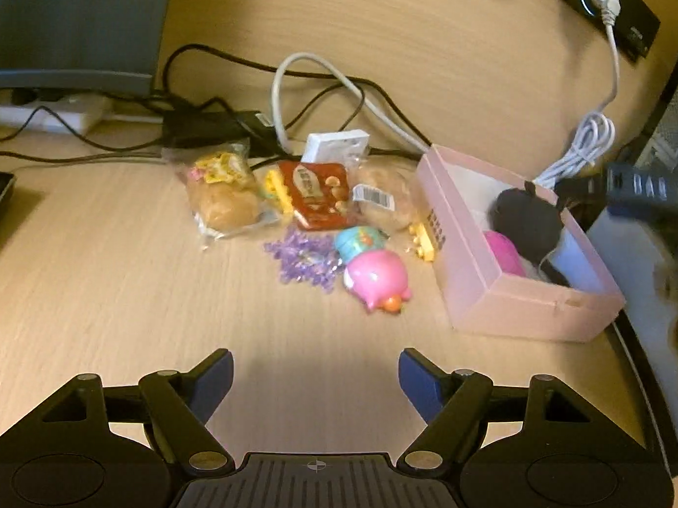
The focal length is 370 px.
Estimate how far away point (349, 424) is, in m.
0.199
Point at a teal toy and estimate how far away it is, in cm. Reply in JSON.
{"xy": [356, 241], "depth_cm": 27.6}
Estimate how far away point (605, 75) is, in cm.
32.1
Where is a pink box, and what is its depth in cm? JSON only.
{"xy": [525, 305], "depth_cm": 26.3}
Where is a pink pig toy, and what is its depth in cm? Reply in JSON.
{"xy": [377, 282], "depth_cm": 25.3}
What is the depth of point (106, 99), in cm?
32.5
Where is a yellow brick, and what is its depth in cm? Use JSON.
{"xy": [424, 239], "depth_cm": 31.8}
